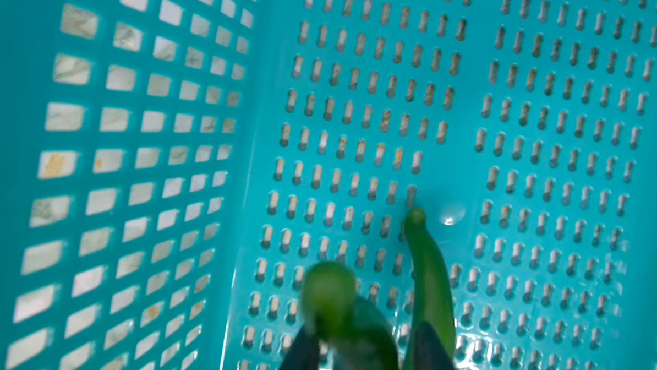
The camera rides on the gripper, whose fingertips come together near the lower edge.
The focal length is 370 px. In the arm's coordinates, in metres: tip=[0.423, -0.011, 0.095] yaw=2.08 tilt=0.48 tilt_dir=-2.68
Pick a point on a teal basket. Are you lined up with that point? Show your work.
Teal basket: pixel (274, 27)
Going straight down, the gripper lands at: (350, 253)
Error right in the picture ≈ -0.035 m
Error up in the picture ≈ 0.097 m
Picture right, in the arm's axes = (cos(yaw), sin(yaw)) = (cos(2.08), sin(2.08)) = (-0.487, 0.873)
Picture up, in the arm's axes = (-sin(yaw), cos(yaw)) = (-0.873, -0.487)
Move = error right × picture right + error up × picture up = -0.035 × (-0.487, 0.873) + 0.097 × (-0.873, -0.487) = (-0.068, -0.078) m
Target = tip + move = (0.423, -0.011) + (-0.068, -0.078) = (0.355, -0.089) m
Distance to move = √((-0.068)² + (-0.078)²) = 0.103 m
Lined up (within 0.02 m)? 0.103 ≥ 0.02, so no
